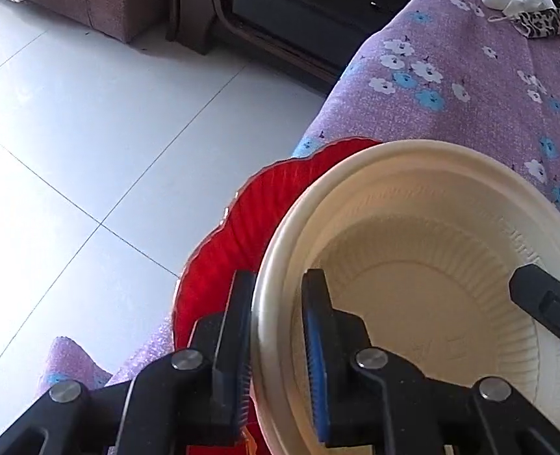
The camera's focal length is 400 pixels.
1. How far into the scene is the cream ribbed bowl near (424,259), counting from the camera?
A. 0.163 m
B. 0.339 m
A. 0.163 m
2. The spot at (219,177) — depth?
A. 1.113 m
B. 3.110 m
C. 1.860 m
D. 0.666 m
A. 1.113 m
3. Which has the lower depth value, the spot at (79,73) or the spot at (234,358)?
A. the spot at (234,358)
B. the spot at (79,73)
A. the spot at (234,358)
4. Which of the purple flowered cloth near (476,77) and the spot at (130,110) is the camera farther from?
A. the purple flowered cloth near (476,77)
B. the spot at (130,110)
B. the spot at (130,110)
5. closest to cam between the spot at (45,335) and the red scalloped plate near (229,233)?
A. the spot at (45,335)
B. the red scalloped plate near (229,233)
B. the red scalloped plate near (229,233)
